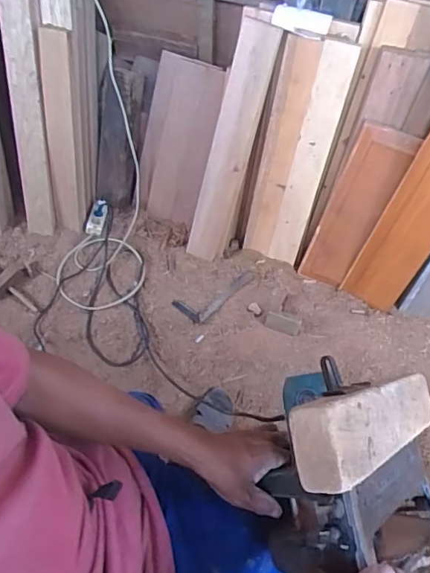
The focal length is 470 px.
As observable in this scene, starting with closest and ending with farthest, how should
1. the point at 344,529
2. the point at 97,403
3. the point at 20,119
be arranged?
the point at 344,529
the point at 97,403
the point at 20,119

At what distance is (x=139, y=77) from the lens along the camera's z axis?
1565mm

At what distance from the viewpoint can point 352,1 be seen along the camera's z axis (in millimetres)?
1248

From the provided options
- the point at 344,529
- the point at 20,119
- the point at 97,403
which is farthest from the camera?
the point at 20,119

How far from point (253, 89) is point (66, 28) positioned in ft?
1.731

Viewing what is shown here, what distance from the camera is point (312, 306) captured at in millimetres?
1663

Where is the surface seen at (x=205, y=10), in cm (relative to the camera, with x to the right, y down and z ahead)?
(-2.8, -83.5, 140.8)

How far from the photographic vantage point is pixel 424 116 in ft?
4.081

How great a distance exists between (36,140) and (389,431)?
1358mm

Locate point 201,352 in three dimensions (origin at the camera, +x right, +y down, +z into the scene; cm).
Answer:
(-4.2, 21.2, 151.9)

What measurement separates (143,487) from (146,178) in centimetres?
127.3

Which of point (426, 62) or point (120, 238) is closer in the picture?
point (426, 62)

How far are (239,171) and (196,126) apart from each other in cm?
24.0

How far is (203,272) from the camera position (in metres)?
1.624

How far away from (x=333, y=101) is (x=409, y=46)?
234mm

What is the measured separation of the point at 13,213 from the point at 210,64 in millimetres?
840

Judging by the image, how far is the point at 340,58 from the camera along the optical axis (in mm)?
1215

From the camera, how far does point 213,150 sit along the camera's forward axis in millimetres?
1422

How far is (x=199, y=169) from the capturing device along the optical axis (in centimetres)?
159.1

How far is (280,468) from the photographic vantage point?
562 mm

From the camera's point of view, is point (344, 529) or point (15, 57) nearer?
point (344, 529)

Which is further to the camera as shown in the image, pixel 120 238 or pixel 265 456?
pixel 120 238

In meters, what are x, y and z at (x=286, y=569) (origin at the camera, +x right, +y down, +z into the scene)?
(0.076, 0.301, 0.502)
